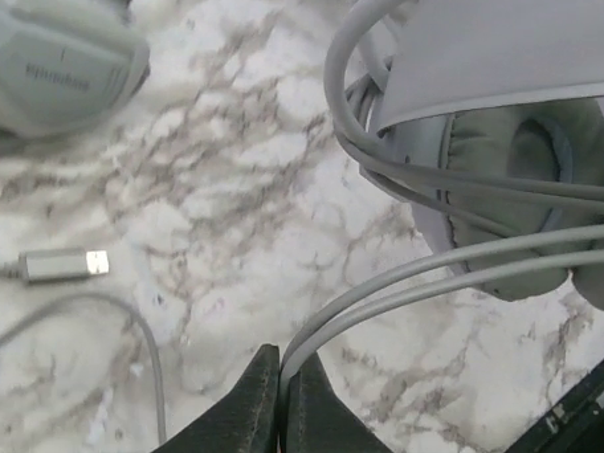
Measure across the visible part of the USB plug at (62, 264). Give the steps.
Real size ≈ 4.7 cm
Edges: (21, 267), (108, 261)
Size in the image = √((108 - 21)² + (267 - 261)²) = 87 px
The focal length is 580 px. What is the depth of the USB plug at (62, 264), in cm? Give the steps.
Depth = focal length · real size / size in the image = 580 · 4.7 / 87 = 31.3 cm
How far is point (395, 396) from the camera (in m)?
0.418
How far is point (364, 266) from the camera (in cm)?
45.1
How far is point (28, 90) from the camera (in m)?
0.304
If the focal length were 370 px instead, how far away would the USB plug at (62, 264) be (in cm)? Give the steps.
Depth = focal length · real size / size in the image = 370 · 4.7 / 87 = 20.0 cm
